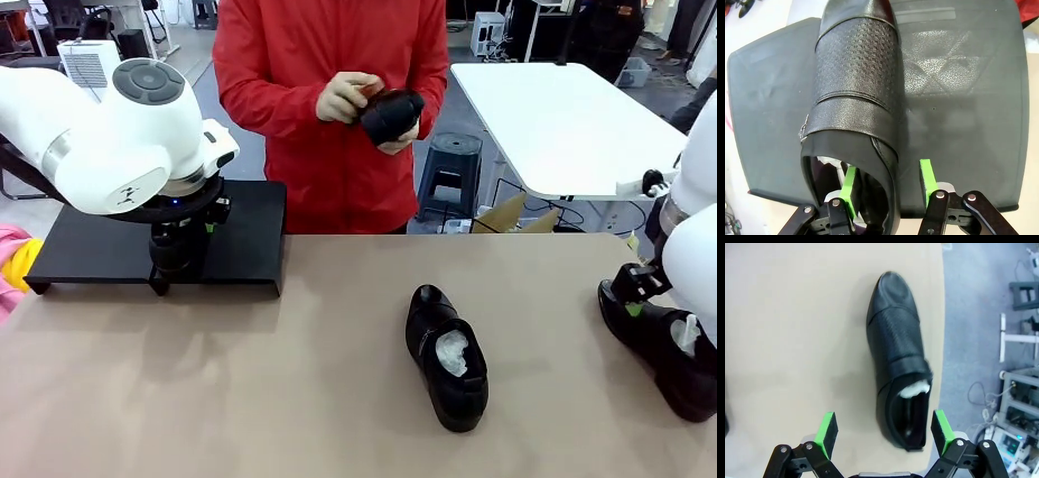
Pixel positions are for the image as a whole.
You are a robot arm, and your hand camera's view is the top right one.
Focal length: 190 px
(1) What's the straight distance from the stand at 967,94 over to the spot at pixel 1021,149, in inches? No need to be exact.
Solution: Approximately 3 inches.
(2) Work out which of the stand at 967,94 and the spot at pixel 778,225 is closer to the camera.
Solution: That's the stand at 967,94.
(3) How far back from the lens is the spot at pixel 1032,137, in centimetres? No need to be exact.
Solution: 23 centimetres from the camera.
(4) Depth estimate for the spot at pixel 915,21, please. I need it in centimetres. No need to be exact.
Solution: Roughly 18 centimetres from the viewpoint.
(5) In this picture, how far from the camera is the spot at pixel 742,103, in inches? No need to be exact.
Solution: Maybe 10 inches.
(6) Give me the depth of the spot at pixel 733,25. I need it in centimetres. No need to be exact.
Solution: Looks like 191 centimetres.
